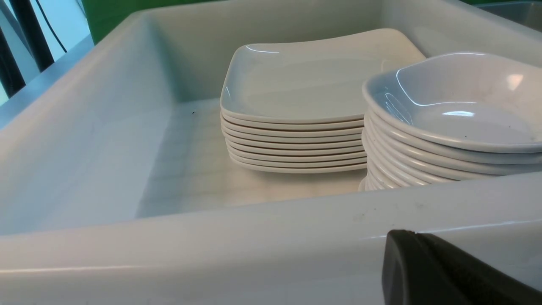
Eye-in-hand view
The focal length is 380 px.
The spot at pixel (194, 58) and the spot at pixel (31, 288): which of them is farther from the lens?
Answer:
spot at pixel (194, 58)
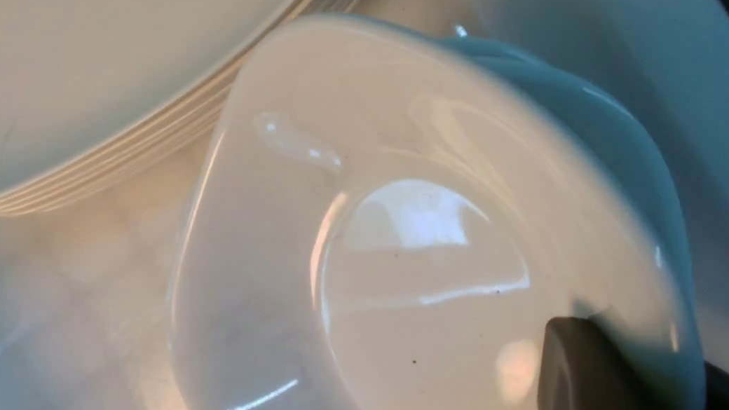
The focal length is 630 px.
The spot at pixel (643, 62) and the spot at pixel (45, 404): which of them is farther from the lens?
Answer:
spot at pixel (45, 404)
